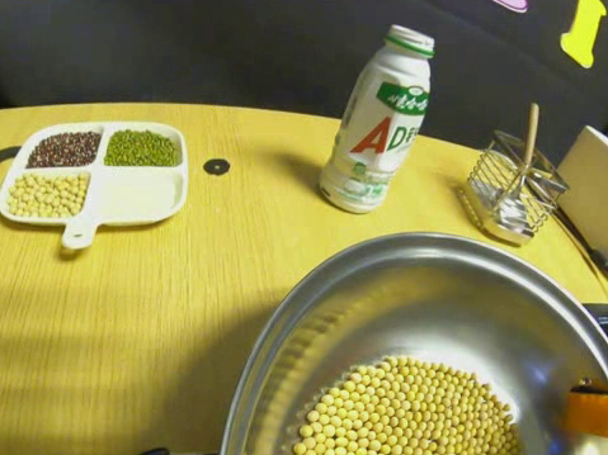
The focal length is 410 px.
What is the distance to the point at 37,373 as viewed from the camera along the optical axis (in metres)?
0.183

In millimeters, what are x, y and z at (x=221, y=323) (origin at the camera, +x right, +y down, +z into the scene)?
(-53, 71, 254)

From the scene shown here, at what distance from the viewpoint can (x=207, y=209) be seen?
0.343m

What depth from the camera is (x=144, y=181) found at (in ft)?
1.060

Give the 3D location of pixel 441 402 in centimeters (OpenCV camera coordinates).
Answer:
(10.1, 12.3, 24.2)

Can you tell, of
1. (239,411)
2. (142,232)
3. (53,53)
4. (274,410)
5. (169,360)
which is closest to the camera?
(239,411)

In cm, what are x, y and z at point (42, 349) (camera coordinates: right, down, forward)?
(-15.5, 8.1, 19.6)

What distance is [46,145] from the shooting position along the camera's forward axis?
0.332m

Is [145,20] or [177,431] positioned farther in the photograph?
[145,20]

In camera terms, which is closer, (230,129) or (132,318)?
(132,318)

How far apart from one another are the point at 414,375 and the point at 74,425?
0.707ft

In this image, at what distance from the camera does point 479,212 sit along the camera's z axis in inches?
18.11

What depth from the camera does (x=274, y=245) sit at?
32.9cm

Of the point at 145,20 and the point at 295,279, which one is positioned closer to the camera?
the point at 295,279

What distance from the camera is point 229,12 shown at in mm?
476

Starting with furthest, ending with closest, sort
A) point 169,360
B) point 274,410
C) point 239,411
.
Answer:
point 169,360, point 274,410, point 239,411

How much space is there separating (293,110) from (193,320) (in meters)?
0.468

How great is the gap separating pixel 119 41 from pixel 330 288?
0.464 m

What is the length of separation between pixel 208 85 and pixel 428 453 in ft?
1.799

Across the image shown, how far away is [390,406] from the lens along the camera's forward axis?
0.227 m

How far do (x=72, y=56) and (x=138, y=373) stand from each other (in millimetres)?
459

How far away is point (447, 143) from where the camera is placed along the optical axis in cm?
65.0

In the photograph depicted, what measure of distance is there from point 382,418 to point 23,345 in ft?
0.753
